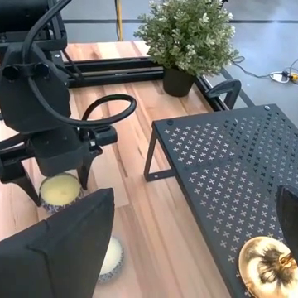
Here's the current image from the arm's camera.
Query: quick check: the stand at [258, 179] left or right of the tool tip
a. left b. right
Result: b
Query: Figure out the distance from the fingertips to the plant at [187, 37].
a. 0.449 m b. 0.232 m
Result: a
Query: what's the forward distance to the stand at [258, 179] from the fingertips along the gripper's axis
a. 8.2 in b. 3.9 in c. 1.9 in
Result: a
